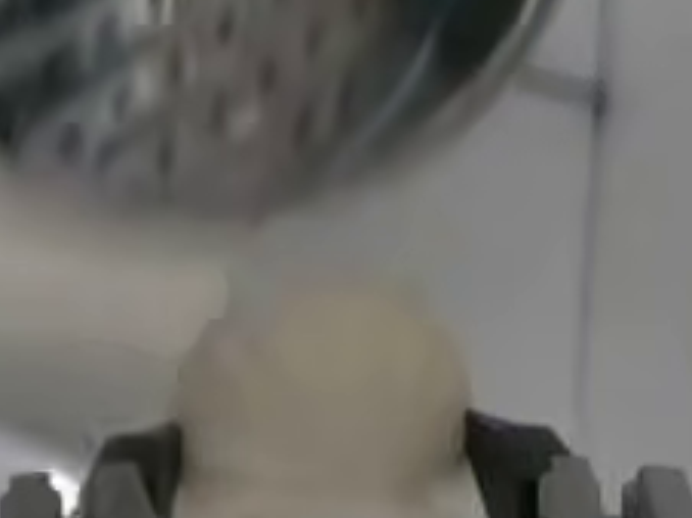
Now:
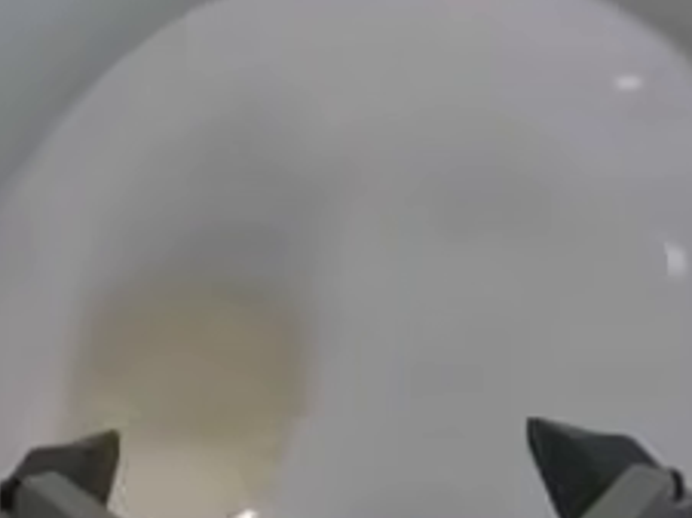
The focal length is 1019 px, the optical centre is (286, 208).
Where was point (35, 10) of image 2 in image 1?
out of view
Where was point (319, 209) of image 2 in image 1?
out of view
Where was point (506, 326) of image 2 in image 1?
out of view
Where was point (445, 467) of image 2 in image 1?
out of view
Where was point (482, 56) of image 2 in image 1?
out of view
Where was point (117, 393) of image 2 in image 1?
out of view
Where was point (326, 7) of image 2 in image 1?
out of view
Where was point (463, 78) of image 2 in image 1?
out of view
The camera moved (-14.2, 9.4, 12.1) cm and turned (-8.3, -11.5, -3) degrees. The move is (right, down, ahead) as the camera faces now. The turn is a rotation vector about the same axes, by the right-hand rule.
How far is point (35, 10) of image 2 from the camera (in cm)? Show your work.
Match in image 1: out of view, so can't triangulate
Estimated depth ≈ 32.9 cm
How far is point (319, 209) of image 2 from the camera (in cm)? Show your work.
Match in image 1: out of view, so can't triangulate
Estimated depth ≈ 34.4 cm
